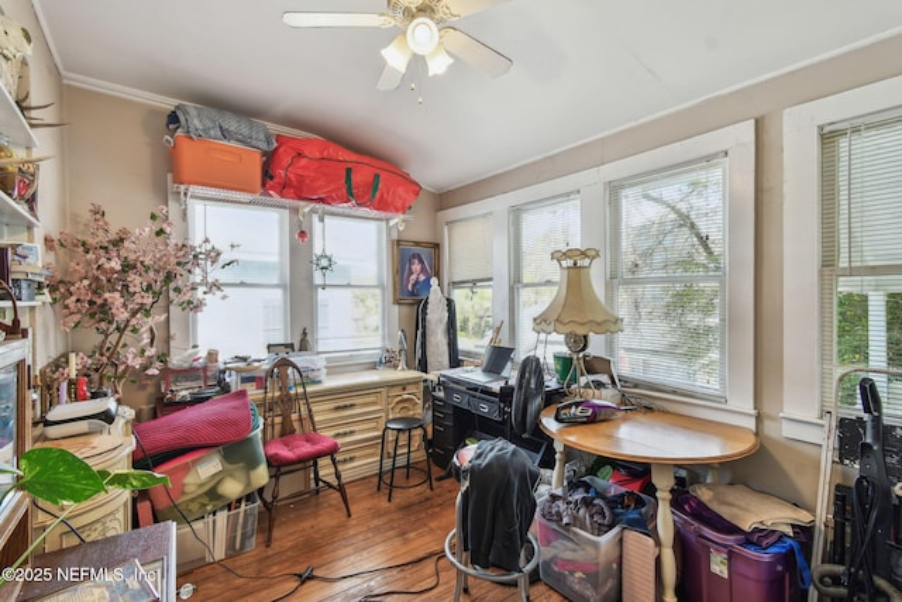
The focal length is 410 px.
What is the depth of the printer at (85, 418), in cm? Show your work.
Edge pixels: (43, 424), (118, 411)
True size ≈ 32.6 cm
Size in the image = √((118 - 43)² + (424 - 411)²) = 76 px
Depth = focal length × true size / size in the image = 410 × 32.6 / 76 = 175.9 cm
